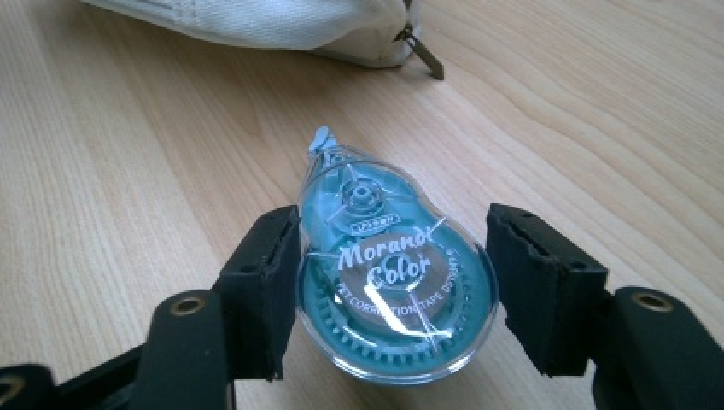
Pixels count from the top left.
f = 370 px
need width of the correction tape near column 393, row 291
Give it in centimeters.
5.9 cm.
